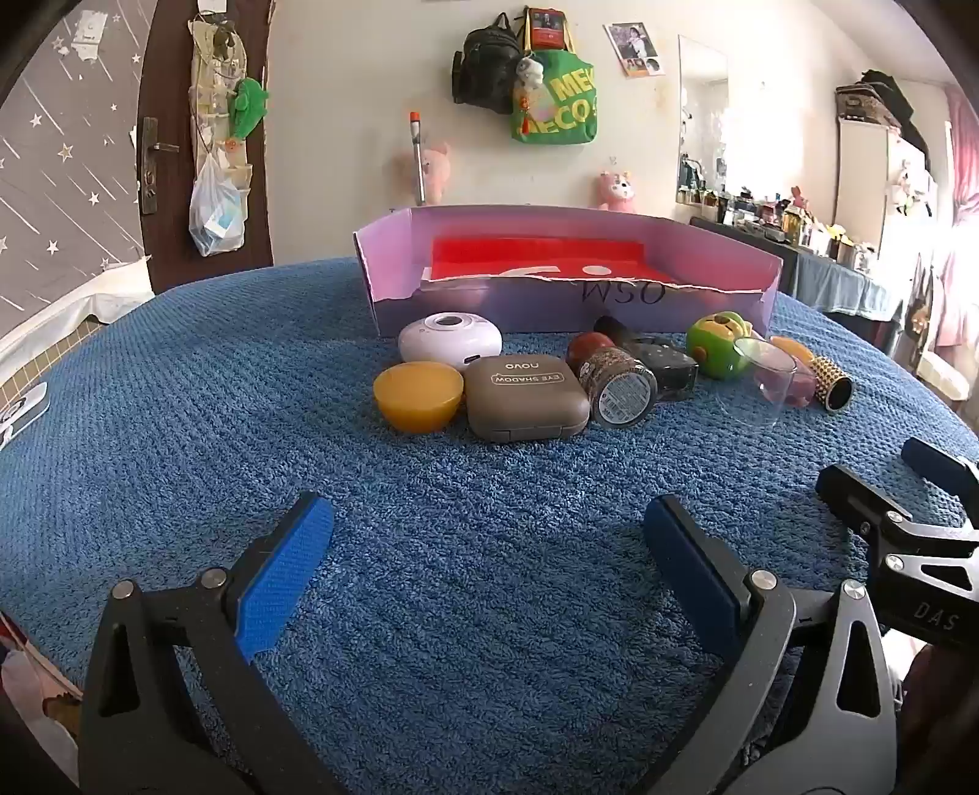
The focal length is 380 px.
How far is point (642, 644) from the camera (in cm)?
7.4
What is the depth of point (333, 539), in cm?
10.3
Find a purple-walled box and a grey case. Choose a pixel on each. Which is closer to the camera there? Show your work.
Purple-walled box: at (722, 274), depth ~ 30.5 cm
Grey case: at (518, 399), depth ~ 14.2 cm
Depths: 14.2 < 30.5
Closer to the camera: grey case
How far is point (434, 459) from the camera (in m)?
0.136
